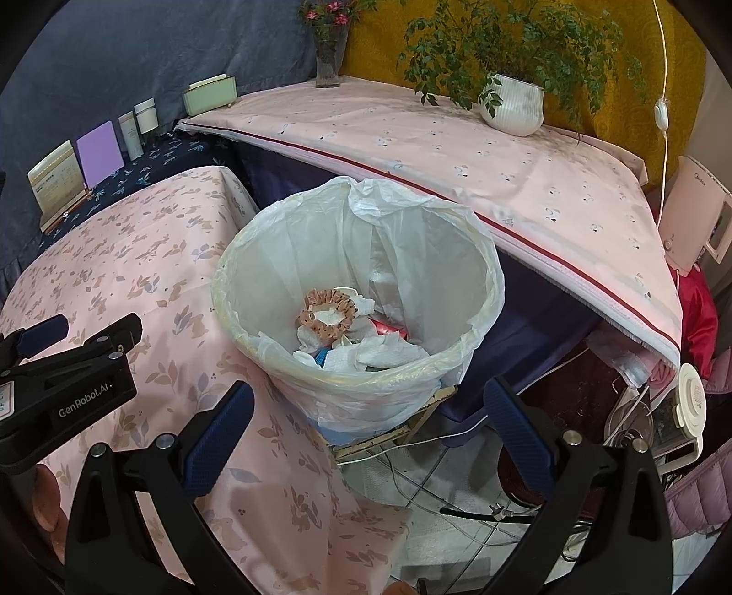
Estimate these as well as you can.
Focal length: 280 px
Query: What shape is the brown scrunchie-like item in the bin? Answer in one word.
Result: Ring
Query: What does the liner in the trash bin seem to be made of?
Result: It seems to be made of thin, translucent plastic.
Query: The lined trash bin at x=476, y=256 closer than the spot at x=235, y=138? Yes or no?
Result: yes
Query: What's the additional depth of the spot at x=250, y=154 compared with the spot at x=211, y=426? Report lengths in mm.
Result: 657
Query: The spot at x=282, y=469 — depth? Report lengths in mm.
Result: 156
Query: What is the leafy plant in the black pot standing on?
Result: The pot is white; it's on the cloth-covered table.
